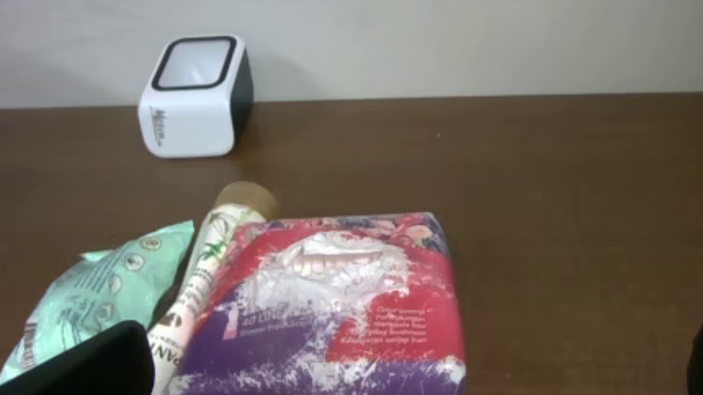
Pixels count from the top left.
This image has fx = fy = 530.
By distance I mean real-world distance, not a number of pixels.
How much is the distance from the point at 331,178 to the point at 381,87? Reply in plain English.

It's about 18.8 cm.

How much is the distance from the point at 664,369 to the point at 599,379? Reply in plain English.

It's about 3.8 cm.

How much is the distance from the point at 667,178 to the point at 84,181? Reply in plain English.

It's about 53.2 cm.

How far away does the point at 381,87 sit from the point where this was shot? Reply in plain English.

The point at 381,87 sits about 62.7 cm away.

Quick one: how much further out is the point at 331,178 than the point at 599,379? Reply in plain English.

20.8 cm farther.

